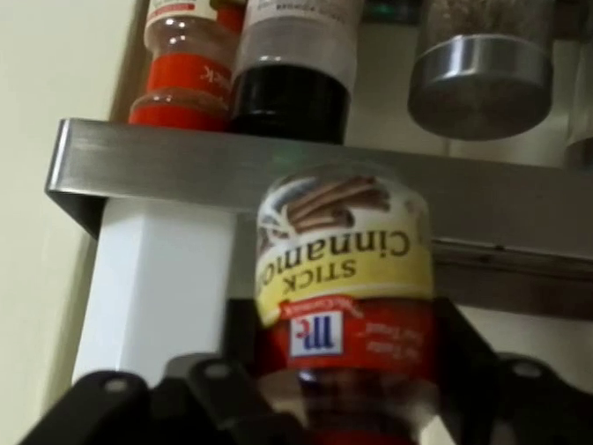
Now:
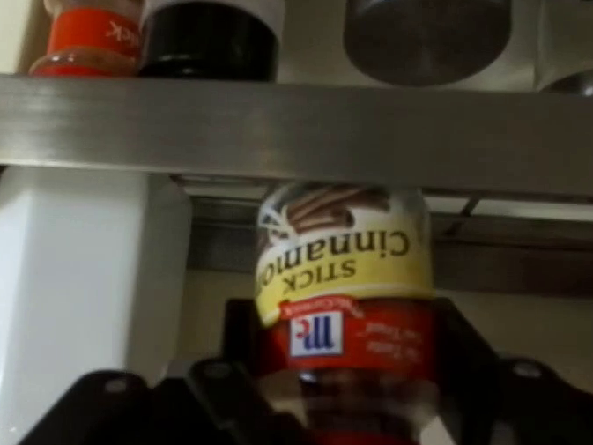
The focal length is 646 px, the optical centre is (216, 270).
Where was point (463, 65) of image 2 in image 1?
[510, 128]
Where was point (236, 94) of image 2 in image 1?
[319, 154]
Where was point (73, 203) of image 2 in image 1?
[175, 228]
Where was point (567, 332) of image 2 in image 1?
[577, 352]
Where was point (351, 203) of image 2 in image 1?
moved
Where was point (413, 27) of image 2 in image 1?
[467, 98]
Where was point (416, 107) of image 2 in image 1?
[465, 175]
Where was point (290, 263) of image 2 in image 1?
moved
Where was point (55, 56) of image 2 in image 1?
[156, 96]
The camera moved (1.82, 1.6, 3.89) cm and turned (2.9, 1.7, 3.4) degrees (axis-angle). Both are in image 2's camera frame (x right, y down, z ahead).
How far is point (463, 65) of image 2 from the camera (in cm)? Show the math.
In image 1: (510, 128)
Lens distortion: small
With the camera's turn undone = (510, 128) rotated by (-2.9, -1.7, -3.4) degrees = (477, 147)
Shift in y = 147 - 65 = 82 px
Pixels from centre = 147 - 270 = -123 px
Depth = (focal length × move down - pixels from centre × move ahead) / shift = (646 × 1.6 - (-123) × 3.89) / 82 = (1033.6 - (-478.47)) / 82 = 1512.07 / 82 = 18.4 cm
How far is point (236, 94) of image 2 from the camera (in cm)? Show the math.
In image 1: (319, 154)
Lens distortion: small
With the camera's turn undone = (319, 154) rotated by (-2.9, -1.7, -3.4) degrees = (293, 183)
Shift in y = 183 - 94 = 89 px
Pixels from centre = 183 - 270 = -87 px
Depth = (focal length × move down - pixels from centre × move ahead) / shift = (646 × 1.6 - (-87) × 3.89) / 89 = (1033.6 - (-338.43)) / 89 = 1372.03 / 89 = 15.4 cm
